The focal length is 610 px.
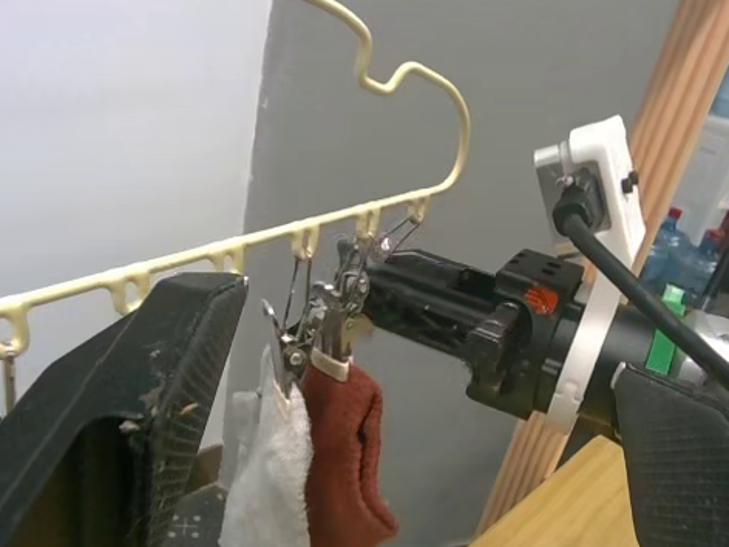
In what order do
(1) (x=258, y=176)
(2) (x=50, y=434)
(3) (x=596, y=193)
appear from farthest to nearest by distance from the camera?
(1) (x=258, y=176) → (3) (x=596, y=193) → (2) (x=50, y=434)

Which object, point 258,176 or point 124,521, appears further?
point 258,176

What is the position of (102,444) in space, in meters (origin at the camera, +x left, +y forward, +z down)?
(0.027, 0.064, 0.018)

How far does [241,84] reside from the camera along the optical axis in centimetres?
91.7

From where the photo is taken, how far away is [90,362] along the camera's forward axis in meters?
0.071

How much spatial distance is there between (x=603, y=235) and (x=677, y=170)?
339 mm

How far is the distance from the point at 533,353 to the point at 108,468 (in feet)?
0.592

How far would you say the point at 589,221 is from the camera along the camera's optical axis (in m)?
0.200

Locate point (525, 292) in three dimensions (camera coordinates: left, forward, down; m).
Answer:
(-0.060, 0.226, 0.007)

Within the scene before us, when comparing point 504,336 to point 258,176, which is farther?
point 258,176

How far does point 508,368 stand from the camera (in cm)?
22.3

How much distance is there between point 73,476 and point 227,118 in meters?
0.908

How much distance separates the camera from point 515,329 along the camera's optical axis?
0.220m

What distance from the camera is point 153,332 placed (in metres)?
0.076

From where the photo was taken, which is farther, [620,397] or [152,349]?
[620,397]

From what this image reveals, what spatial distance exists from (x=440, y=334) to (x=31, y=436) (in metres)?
0.182

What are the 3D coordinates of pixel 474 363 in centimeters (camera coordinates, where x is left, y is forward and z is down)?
(-4.0, 21.7, 3.3)

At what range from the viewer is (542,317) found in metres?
0.222

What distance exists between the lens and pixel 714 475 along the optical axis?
0.075 metres

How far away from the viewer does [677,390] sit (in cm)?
8.9

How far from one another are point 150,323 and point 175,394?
0.013 metres

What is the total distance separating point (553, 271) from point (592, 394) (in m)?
0.049

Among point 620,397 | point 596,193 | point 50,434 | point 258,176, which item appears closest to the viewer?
point 50,434
